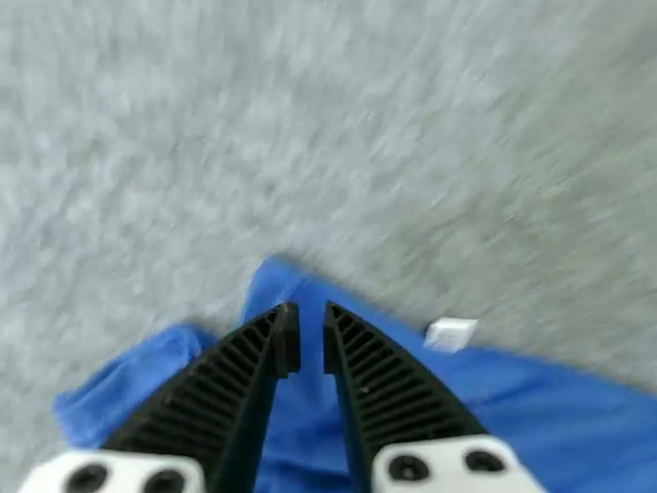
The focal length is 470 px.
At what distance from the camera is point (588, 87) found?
15.4cm

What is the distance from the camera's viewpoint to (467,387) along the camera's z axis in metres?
0.183

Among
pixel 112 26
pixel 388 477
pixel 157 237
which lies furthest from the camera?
pixel 157 237

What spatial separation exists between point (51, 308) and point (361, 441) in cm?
14.1

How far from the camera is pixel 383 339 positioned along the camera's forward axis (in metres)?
0.112

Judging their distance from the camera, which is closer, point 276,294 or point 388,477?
point 388,477

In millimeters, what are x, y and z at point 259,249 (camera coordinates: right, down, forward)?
(-21, 3, 168)

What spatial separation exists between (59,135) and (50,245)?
40 millimetres

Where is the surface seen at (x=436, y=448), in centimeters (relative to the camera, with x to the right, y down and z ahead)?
(2.0, 3.4, 7.6)

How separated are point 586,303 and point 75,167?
0.193 meters

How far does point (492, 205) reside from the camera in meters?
0.168

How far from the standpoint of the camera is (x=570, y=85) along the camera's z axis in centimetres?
15.4

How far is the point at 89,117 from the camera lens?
149mm

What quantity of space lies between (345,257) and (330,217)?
0.054 feet

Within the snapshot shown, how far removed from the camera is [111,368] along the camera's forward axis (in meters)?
0.184

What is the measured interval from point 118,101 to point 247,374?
98 millimetres

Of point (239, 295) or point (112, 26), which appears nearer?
point (112, 26)

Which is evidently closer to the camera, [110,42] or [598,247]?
[110,42]

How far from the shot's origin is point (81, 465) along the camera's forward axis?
7.3cm

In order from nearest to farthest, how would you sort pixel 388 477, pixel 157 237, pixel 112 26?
pixel 388 477, pixel 112 26, pixel 157 237

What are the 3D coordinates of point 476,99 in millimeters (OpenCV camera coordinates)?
(52, -46, 153)

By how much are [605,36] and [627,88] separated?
0.019 m

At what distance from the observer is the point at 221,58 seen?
14.5 cm
